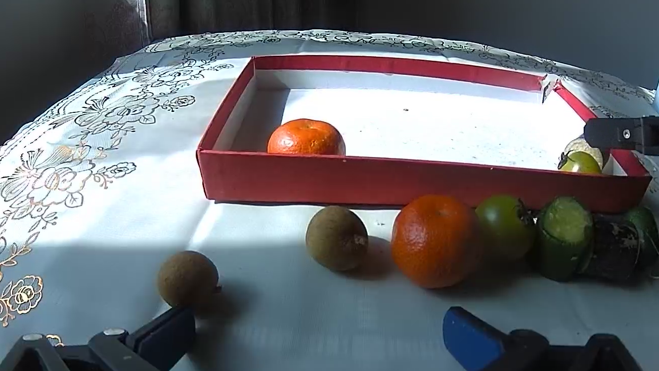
### Is the brown round fruit seen at [336, 239] thinner than 1 centimetre across? (yes/no)
no

### what's the camera-frame offset from the green tomato seen at [508, 225] to the brown round fruit seen at [336, 239] (left/right, up/down, forward/back)?
left by 8.2 centimetres, then down by 0.6 centimetres, then forward by 0.5 centimetres

### Going by the photo, to move the green tomato seen at [508, 225] to where the red box seen at [249, 173] is, would you go right or left?
left

